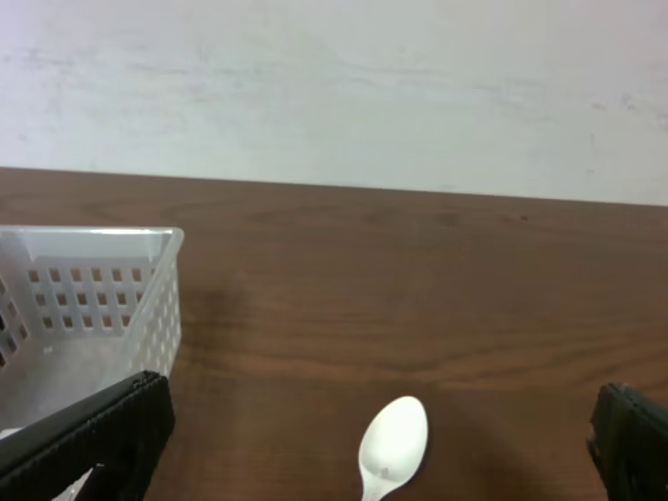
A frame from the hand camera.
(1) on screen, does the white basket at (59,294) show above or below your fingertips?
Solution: above
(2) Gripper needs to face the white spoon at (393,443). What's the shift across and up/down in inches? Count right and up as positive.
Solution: [+0.3, -6.3]
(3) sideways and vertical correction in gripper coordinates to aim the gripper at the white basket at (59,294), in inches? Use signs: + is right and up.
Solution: [-9.6, -4.0]
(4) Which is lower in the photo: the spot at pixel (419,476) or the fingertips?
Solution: the spot at pixel (419,476)
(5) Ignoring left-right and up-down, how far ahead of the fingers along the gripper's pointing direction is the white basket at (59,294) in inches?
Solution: 8.7
